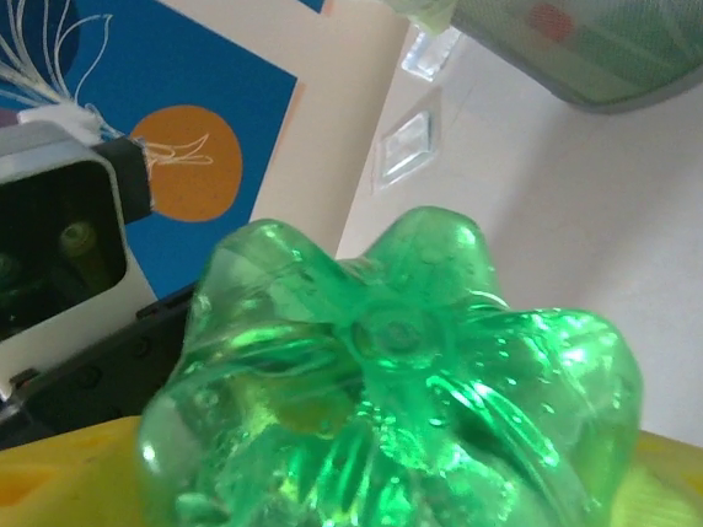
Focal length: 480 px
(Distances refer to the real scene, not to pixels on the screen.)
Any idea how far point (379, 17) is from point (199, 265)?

Somewhere around 0.506 m.

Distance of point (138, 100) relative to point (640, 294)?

0.623 m or so.

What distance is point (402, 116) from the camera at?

About 0.705 m.

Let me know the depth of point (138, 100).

Somewhere near 0.643 m.

